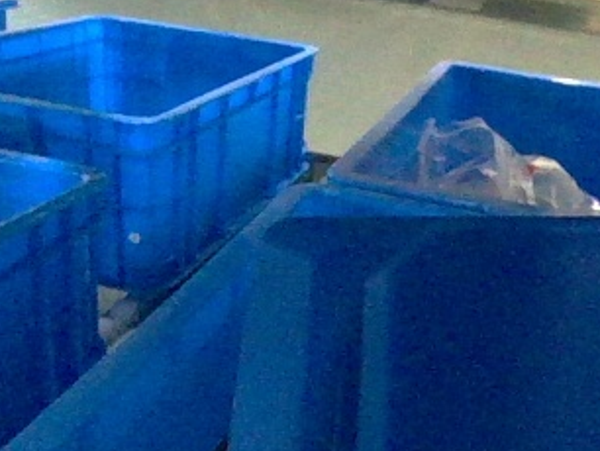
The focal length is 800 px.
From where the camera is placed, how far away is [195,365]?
0.403 metres

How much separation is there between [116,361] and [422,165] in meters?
0.493

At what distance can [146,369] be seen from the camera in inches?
13.82

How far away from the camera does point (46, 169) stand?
1.858 ft

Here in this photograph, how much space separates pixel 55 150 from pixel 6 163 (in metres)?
0.120

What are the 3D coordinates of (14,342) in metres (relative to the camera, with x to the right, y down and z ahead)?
(-0.165, 0.069, 0.494)

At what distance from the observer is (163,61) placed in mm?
1091

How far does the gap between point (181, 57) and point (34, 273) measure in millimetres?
628

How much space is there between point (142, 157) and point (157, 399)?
0.343 m

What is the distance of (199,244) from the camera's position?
78.4 centimetres

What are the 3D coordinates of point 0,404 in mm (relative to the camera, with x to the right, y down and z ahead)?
(-172, 105, 492)

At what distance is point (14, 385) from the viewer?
0.501 m

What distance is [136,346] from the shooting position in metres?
0.358

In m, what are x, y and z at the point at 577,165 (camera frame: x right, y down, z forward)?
(0.342, -0.075, 0.936)

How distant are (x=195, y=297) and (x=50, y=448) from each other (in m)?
0.121

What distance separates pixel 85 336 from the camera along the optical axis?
56.3 centimetres

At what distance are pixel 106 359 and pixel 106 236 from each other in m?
0.373

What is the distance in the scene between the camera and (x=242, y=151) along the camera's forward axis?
2.786 ft
